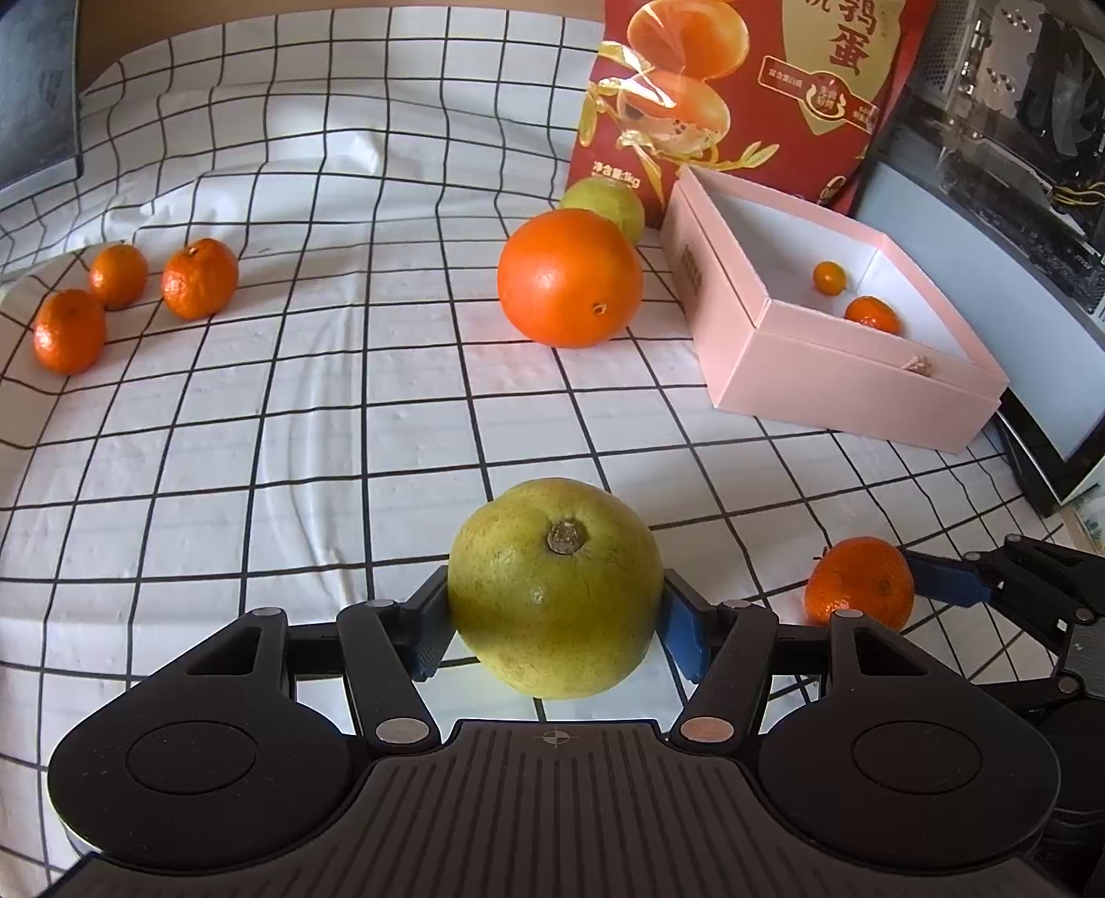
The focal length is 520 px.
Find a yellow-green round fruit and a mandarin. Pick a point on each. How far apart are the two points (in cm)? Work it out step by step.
Yellow-green round fruit: at (554, 568), depth ~ 10.7 cm
Mandarin: at (570, 272), depth ~ 21.0 cm
Offset across the image ~ 10.2 cm
Depth offset = 21.0 - 10.7 = 10.3 cm
Total distance = sqrt(offset across the image**2 + depth offset**2) = sqrt(10.2**2 + 10.3**2) = 14.5 cm
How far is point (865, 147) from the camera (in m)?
0.308
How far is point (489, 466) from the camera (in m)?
0.204
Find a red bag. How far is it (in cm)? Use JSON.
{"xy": [777, 94], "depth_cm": 28.5}
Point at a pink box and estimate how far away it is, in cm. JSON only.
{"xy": [777, 347], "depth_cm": 21.6}
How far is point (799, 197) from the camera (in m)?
0.342
